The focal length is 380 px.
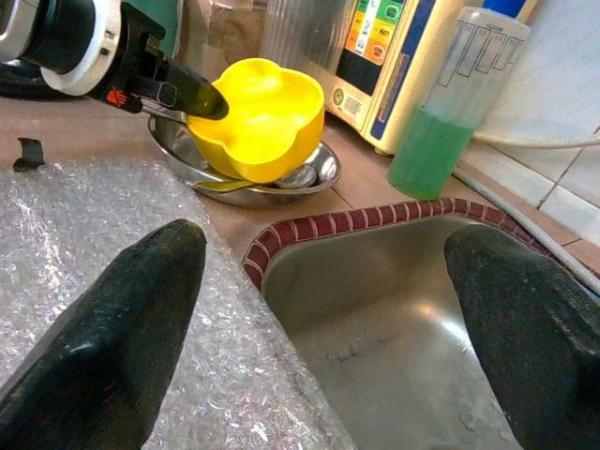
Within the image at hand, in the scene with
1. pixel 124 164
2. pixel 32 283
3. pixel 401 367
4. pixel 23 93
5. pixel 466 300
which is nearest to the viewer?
pixel 466 300

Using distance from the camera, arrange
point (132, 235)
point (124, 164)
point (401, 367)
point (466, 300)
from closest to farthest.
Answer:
point (466, 300) → point (132, 235) → point (124, 164) → point (401, 367)

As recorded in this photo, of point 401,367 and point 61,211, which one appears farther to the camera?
point 401,367

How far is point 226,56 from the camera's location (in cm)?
44.1

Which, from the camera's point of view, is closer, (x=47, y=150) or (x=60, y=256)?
(x=60, y=256)

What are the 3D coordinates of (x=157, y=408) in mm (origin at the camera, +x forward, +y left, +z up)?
(71, 27, -36)

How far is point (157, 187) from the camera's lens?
0.26m

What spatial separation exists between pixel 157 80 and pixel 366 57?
0.830 feet

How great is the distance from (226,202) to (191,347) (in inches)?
5.35

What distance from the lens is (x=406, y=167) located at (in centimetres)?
38.3

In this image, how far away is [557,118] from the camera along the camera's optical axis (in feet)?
1.42

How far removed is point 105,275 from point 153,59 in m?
0.21

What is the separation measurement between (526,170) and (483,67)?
20.6cm

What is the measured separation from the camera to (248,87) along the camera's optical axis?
1.081 feet

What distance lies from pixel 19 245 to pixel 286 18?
0.34 metres

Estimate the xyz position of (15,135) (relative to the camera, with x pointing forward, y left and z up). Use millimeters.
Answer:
(292, 221, 65)

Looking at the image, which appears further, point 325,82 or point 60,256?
point 325,82

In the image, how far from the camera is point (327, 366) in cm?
38.7

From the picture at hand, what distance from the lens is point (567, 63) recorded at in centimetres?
41.7

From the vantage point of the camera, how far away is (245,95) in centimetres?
32.9

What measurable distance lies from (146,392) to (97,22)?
0.679 feet

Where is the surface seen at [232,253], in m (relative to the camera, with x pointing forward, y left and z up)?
(0.223, 0.039, -0.020)

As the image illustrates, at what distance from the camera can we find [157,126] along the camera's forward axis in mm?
303
